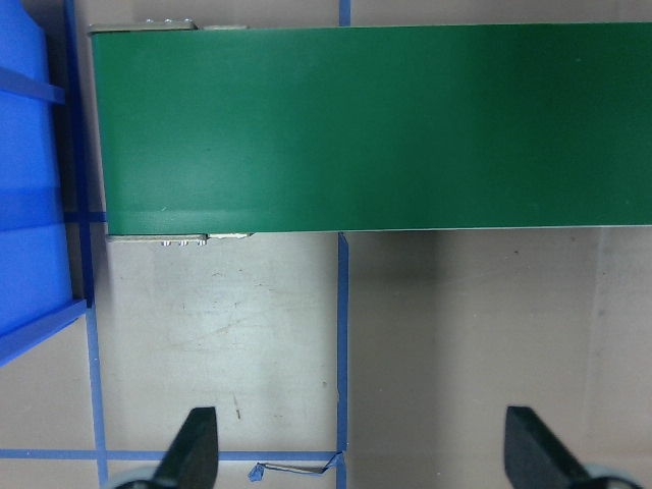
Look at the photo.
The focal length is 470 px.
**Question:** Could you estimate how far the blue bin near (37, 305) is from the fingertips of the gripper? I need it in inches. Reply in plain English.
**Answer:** approx 13.2 inches

